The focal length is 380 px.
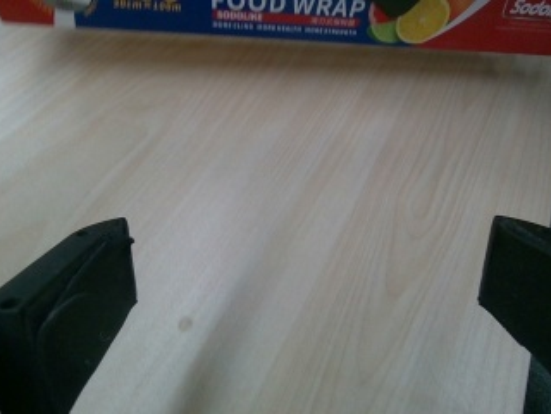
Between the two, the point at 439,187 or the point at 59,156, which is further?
the point at 439,187

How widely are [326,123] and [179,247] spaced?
4.71 inches

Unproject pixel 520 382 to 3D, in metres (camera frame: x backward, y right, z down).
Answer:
(-0.174, 0.114, 0.082)

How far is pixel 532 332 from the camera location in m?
0.08

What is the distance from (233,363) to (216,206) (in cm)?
7.8

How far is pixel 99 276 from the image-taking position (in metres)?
0.07

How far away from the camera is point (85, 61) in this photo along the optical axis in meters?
0.23

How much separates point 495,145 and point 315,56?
13.6cm

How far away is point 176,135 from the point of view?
0.22 meters

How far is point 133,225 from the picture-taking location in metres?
0.19

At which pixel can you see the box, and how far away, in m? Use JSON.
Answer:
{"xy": [293, 21], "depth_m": 0.227}

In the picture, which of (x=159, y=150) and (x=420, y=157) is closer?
(x=159, y=150)

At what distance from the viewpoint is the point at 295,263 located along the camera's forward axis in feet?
0.61

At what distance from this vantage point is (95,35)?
0.25 meters

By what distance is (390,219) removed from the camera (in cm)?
20.8

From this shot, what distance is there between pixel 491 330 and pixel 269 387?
114 mm

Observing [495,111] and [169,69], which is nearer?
[169,69]

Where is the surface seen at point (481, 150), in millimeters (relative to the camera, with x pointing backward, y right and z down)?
(-244, 134, -36)
